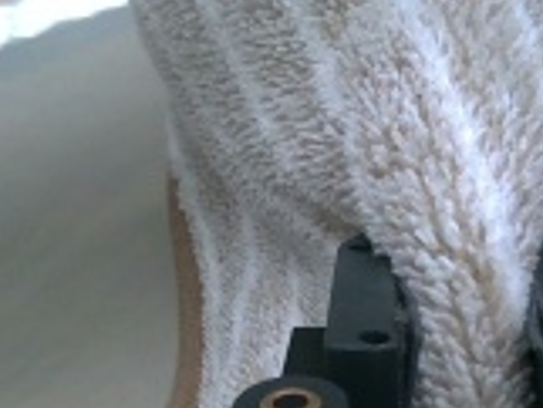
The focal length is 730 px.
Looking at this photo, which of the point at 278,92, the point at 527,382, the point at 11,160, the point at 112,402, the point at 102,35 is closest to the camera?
the point at 527,382

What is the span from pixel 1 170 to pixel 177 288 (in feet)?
0.277

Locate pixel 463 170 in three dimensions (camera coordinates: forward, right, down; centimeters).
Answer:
(8.4, 2.3, -0.4)

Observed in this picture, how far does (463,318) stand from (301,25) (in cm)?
4.3

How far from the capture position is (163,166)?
22.3 centimetres

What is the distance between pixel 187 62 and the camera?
0.351 feet

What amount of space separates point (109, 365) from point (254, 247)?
0.225ft

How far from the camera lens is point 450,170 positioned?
0.084 m

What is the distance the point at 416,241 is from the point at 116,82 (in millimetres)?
198

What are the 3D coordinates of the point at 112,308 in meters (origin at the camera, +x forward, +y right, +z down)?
(0.186, -0.038, 0.026)

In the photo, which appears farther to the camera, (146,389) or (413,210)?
(146,389)

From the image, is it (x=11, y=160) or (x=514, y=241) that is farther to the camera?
(x=11, y=160)

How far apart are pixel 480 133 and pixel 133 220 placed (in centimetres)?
13.7

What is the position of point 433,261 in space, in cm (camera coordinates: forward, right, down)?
(8.1, 1.8, 0.6)

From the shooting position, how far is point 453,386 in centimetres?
7.6

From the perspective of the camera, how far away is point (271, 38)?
0.321 ft

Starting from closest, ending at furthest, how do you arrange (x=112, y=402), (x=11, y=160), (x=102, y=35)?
1. (x=112, y=402)
2. (x=11, y=160)
3. (x=102, y=35)

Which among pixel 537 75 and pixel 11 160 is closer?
pixel 537 75

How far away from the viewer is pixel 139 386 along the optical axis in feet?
0.550

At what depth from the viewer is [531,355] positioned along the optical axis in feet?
0.251

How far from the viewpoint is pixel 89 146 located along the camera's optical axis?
0.783 feet

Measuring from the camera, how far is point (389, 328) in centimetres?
7.2
